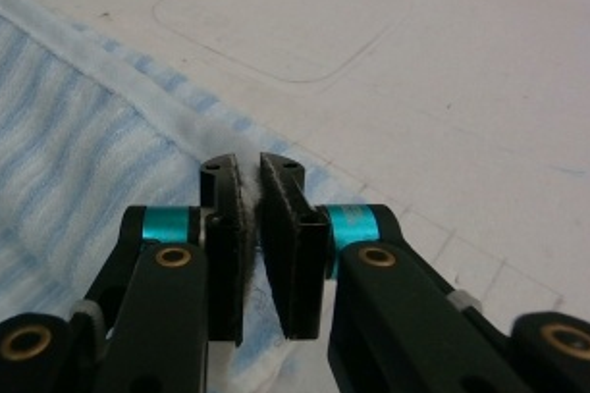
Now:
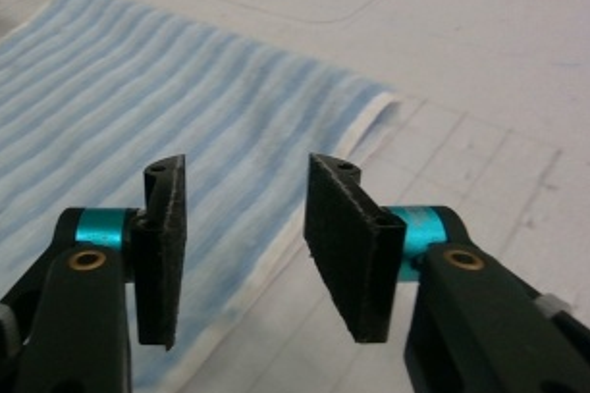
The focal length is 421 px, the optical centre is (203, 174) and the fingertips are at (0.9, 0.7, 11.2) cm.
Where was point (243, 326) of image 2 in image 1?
out of view
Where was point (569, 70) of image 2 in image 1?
[572, 179]
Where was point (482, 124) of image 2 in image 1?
[473, 249]
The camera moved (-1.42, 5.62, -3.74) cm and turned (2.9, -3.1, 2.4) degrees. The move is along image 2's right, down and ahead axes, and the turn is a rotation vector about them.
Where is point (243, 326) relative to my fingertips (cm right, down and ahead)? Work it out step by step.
In image 1: out of view, so can't triangulate
Estimated depth ≈ 14.6 cm
Right of the camera = (x - centre x) · depth / focal length = (243 - 203) · 14.6 / 421 = 1.4 cm
Down from the camera = (y - centre y) · depth / focal length = (326 - 174) · 14.6 / 421 = 5.3 cm
Offset = (right, down, depth) - fingertips = (1.4, 5.3, 14.6) - (0.9, 0.7, 11.2) = (0.5, 4.6, 3.4) cm
Is that point where the fingertips would close? no
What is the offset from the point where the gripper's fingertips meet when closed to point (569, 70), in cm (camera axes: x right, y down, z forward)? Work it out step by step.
In image 1: (572, 179)
Lens distortion: small
With the camera's turn undone = (572, 179) rotated by (-2.9, 3.1, -2.4) degrees = (615, 184)
Shift in y = 184 - 70 = 114 px
Pixels from centre = 184 - 174 = 10 px
Depth = (focal length · move down - pixels from centre · move ahead) / shift = (421 · 5.62 - 10 · (-3.74)) / 114 = (2366.02 - (-37.4)) / 114 = 2403.42 / 114 = 21.1 cm
Right of the camera ≈ 18.5 cm
Down from the camera ≈ -5.3 cm
Offset = (right, down, depth) - fingertips = (18.5, -5.3, 21.1) - (0.9, 0.7, 11.2) = (17.6, -6.0, 9.9) cm
Is that point where the fingertips would close? no
